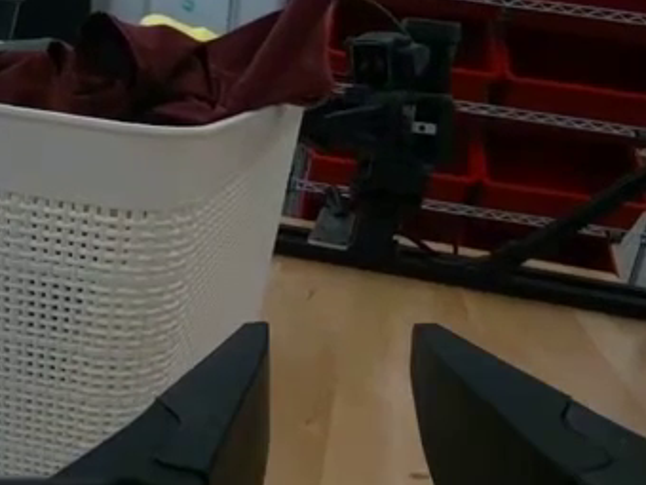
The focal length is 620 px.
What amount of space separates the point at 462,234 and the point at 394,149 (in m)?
1.72

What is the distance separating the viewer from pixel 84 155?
0.17 metres

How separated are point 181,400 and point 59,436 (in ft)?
0.51

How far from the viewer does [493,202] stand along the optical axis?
2.24m

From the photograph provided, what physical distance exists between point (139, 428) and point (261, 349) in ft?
0.09

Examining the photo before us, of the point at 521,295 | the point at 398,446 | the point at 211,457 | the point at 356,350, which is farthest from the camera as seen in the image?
the point at 521,295

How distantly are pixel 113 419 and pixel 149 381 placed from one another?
0.058ft

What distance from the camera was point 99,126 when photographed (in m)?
0.16

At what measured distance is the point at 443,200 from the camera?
88.91 inches

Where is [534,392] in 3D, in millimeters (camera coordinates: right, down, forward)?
(27, 19, 79)

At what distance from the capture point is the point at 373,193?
75.9cm

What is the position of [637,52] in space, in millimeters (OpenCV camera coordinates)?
(1118, -677, 2246)

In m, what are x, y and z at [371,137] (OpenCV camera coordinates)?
(0.047, -0.103, 0.609)

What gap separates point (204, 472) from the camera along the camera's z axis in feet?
0.19

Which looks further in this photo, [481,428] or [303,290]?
[303,290]

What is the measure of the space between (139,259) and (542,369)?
20.11 inches

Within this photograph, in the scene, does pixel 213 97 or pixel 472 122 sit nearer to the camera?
pixel 213 97

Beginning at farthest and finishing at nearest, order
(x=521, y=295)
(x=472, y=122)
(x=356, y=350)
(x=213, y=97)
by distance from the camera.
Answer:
1. (x=472, y=122)
2. (x=521, y=295)
3. (x=356, y=350)
4. (x=213, y=97)

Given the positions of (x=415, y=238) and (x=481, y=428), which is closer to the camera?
(x=481, y=428)

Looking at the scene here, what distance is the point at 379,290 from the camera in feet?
2.45

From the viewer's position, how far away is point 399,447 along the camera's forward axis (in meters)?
0.45

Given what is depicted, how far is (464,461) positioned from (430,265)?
2.348 ft

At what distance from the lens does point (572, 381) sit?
23.19 inches
